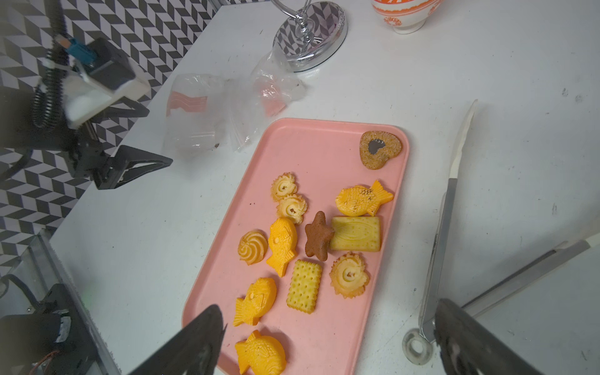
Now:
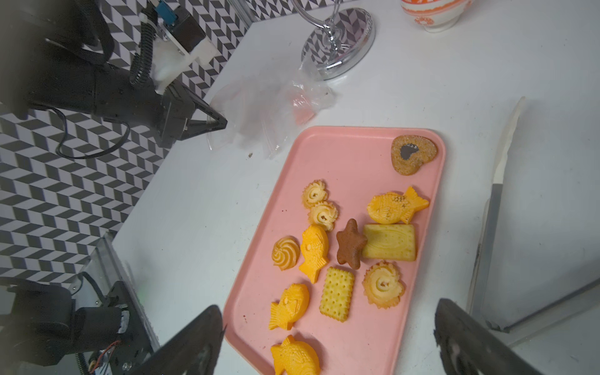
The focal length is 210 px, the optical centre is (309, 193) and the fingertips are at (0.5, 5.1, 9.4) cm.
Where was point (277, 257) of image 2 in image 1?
[244, 251]
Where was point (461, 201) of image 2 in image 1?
[422, 194]
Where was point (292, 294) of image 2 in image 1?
[258, 288]
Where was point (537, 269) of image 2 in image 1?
[484, 256]
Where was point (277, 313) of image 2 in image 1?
[243, 309]
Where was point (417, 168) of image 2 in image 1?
[383, 163]
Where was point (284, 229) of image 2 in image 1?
[251, 222]
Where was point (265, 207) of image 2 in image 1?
[231, 200]
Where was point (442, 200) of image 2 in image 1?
[405, 193]
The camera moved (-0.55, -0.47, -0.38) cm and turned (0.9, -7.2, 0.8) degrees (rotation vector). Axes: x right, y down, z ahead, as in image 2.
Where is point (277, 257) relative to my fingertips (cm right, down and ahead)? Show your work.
Same point in image 1: (244, 251)
Lens distortion: small
With the camera's turn undone = (244, 251) rotated by (-0.9, 7.2, -0.8) degrees = (273, 253)
Parallax in x = 273 - 277 = -4 px, too small to triangulate
Depth by eye ≈ 27.3 cm
Right of the camera ≈ -4.1 cm
Down from the camera ≈ 7.7 cm
Offset = (right, down, depth) - fingertips = (-4.1, 7.7, 27.3) - (0.5, 5.1, 9.4) = (-4.6, 2.6, 17.9) cm
Would closing now pinch that exact spot? no
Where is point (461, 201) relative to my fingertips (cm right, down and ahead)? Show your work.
Same point in image 1: (422, 194)
Lens distortion: small
With the camera's turn undone = (422, 194) rotated by (-0.9, 7.2, -0.8) degrees = (459, 196)
Parallax in y = 196 - 201 = -5 px, too small to triangulate
Depth by eye ≈ 21.6 cm
Right of the camera = (x - centre x) × depth / focal length = (461 - 309) × 21.6 / 210 = 15.6 cm
Down from the camera = (y - centre y) × depth / focal length = (201 - 193) × 21.6 / 210 = 0.8 cm
Offset = (right, down, depth) - fingertips = (15.6, 0.8, 21.6) - (0.5, 5.1, 9.4) = (15.1, -4.3, 12.2) cm
Would closing now pinch that exact spot? no
